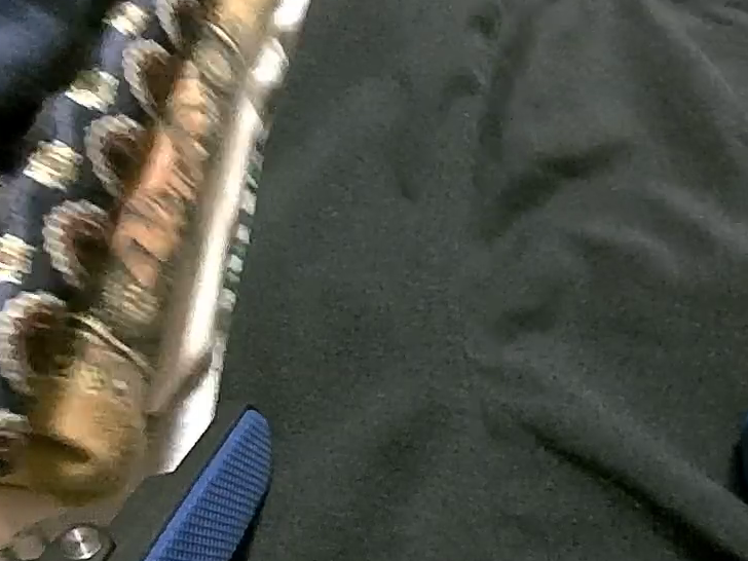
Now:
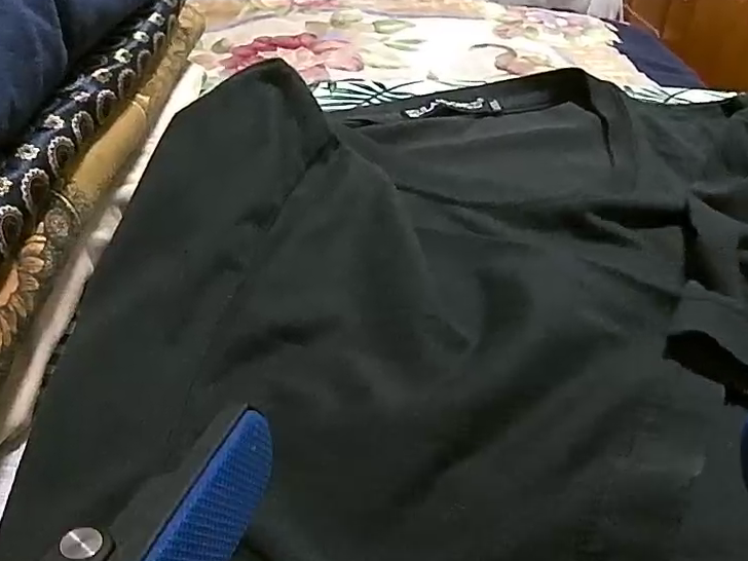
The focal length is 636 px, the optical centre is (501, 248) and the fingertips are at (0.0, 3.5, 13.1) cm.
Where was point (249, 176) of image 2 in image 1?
out of view
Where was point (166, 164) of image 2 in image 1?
out of view
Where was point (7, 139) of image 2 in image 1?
out of view
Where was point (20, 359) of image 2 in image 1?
[189, 261]
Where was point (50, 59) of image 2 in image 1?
out of view
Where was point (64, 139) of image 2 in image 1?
out of view
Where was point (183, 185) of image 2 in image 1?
out of view
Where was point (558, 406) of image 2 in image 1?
out of view
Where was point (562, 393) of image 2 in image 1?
out of view
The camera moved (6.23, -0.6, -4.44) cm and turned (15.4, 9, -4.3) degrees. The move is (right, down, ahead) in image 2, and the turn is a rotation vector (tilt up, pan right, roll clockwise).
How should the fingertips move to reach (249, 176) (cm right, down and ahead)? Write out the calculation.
Same point in image 1: out of view, so can't triangulate
Depth ~ 23.5 cm
Right of the camera ~ -9.9 cm
Down from the camera ~ -2.8 cm
From the fingertips = (right, down, depth) - fingertips = (-9.9, -2.8, 23.5) - (0.0, 3.5, 13.1) = (-9.9, -6.3, 10.4) cm
Is that point where the fingertips would close? no
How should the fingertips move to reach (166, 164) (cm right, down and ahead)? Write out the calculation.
Same point in image 1: out of view, so can't triangulate
Depth ~ 22.6 cm
Right of the camera ~ -13.3 cm
Down from the camera ~ -3.3 cm
From the fingertips = (right, down, depth) - fingertips = (-13.3, -3.3, 22.6) - (0.0, 3.5, 13.1) = (-13.3, -6.8, 9.5) cm
Is that point where the fingertips would close? no
